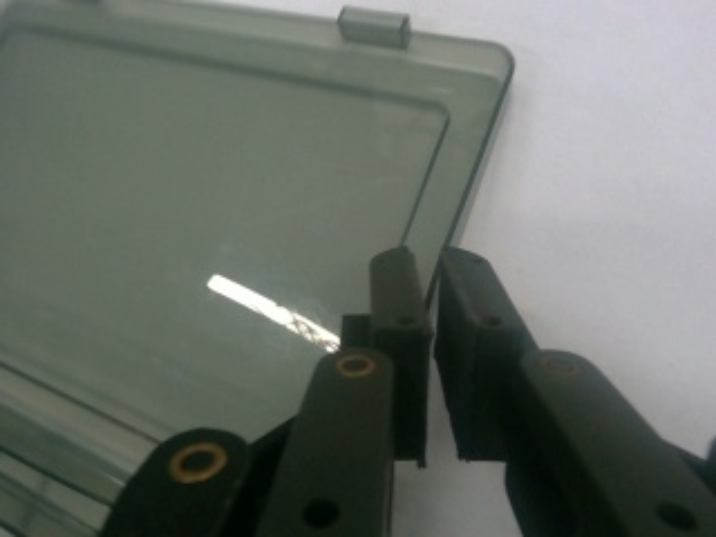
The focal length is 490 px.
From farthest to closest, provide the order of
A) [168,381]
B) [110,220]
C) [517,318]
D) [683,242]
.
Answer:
[110,220] → [168,381] → [683,242] → [517,318]

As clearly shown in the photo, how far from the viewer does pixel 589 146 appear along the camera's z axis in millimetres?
122

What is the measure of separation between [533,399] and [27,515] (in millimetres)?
153

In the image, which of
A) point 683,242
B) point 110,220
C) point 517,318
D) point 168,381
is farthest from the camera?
point 110,220

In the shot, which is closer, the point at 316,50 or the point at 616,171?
the point at 616,171

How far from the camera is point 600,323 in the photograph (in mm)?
115

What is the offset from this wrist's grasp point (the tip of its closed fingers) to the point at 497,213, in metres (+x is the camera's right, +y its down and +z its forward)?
(0.023, -0.021, 0.015)

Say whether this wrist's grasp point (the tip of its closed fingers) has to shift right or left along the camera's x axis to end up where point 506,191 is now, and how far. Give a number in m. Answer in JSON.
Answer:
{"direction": "right", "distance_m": 0.026}

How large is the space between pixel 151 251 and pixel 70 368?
44 millimetres

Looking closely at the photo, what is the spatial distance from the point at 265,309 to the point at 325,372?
61 mm

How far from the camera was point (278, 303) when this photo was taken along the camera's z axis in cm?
12.7

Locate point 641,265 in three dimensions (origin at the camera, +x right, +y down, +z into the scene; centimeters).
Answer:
(6.9, -0.1, 11.4)

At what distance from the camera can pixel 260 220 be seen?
13.5 centimetres

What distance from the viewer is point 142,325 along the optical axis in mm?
144

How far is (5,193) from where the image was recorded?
0.178 metres

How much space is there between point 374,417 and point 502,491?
0.238 ft

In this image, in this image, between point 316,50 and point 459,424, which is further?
point 316,50

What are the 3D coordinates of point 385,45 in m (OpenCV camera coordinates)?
(0.008, -0.064, 0.138)

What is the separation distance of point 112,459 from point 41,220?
0.286 ft

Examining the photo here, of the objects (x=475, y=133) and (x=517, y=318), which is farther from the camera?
(x=475, y=133)

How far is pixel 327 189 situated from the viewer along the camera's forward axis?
129 mm

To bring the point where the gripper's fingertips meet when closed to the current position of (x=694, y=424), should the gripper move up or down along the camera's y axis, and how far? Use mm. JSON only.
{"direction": "down", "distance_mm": 29}

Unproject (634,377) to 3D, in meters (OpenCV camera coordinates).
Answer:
(0.065, 0.026, 0.111)

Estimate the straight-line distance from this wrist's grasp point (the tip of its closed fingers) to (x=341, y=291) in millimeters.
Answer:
20

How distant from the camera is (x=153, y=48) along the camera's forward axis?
6.67 inches

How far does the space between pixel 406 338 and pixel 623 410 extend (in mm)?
31

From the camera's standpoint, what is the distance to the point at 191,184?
14.9cm
